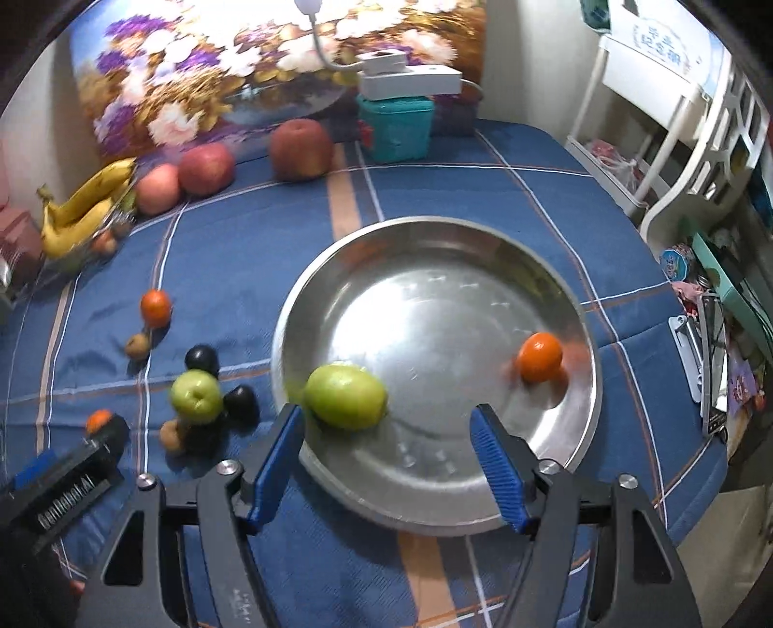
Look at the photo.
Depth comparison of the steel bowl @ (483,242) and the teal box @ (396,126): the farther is the teal box.
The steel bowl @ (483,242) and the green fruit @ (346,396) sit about 17.0 centimeters from each other.
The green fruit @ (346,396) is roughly 5.1 centimeters across.
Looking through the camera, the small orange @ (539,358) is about 18.4 centimeters away.
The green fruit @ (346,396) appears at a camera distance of 16.6 centimeters.
